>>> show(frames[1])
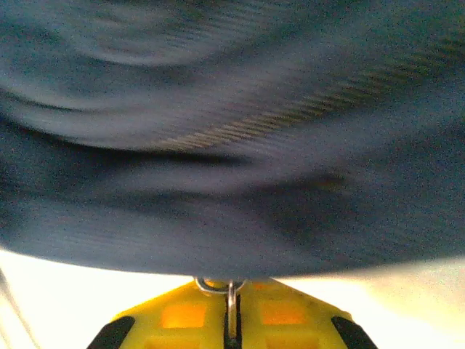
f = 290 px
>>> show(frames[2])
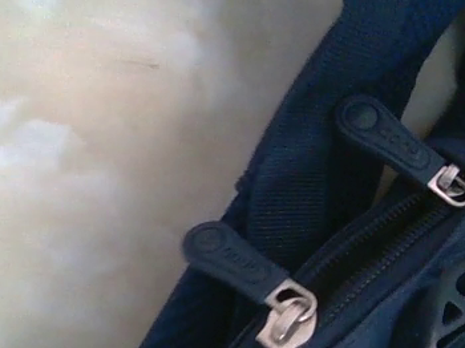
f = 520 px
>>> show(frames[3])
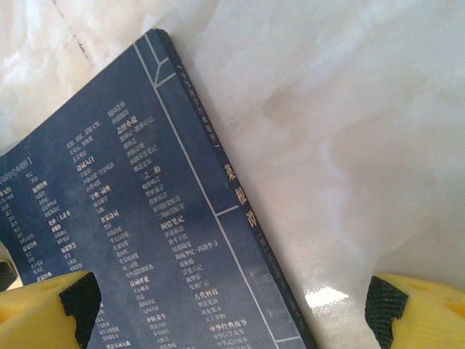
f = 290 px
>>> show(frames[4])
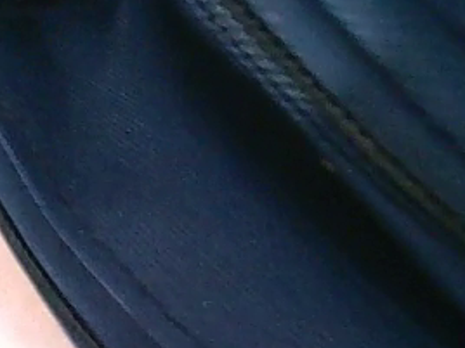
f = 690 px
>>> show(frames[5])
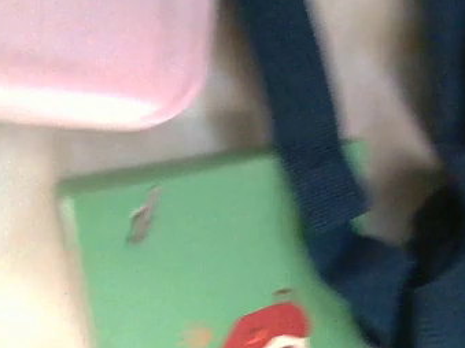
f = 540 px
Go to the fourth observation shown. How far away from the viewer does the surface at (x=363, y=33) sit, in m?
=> ~0.086 m
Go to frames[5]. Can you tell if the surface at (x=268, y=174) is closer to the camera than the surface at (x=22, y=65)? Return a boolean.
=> False
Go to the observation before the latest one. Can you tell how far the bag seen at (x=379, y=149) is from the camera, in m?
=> ~0.085 m
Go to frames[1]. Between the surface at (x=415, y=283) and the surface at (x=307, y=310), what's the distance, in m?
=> ~0.079 m
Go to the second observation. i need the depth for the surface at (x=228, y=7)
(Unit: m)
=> ~0.163 m
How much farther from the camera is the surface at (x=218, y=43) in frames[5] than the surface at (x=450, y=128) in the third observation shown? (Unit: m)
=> 0.091 m
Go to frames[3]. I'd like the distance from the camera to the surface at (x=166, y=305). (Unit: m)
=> ~0.113 m
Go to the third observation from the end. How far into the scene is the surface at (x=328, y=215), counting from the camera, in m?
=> ~0.092 m
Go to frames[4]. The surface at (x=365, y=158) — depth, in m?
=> ~0.086 m
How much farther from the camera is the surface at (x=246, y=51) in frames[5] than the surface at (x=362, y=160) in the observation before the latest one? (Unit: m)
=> 0.084 m
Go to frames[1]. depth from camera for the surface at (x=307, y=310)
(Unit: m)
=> ~0.066 m
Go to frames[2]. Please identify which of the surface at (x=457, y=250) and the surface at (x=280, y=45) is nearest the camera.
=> The surface at (x=457, y=250)
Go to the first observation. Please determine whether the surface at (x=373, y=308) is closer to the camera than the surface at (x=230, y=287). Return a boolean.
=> False
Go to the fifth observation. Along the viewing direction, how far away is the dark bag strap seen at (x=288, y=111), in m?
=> ~0.157 m
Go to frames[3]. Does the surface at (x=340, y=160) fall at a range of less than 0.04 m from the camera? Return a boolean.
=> False
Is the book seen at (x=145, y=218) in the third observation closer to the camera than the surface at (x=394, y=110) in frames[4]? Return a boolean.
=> False
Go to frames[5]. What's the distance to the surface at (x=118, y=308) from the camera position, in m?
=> ~0.142 m
